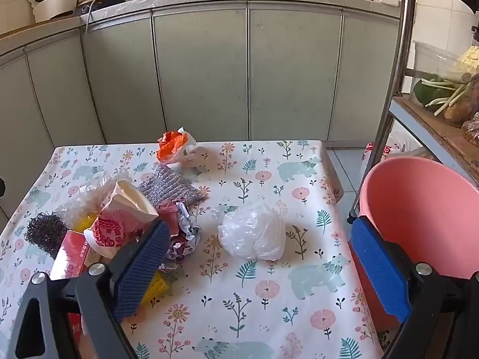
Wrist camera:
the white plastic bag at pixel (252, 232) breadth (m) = 0.064
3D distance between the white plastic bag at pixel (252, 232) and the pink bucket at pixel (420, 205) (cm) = 29.9
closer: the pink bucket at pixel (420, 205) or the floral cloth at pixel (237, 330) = floral cloth
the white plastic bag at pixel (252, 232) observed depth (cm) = 20.9
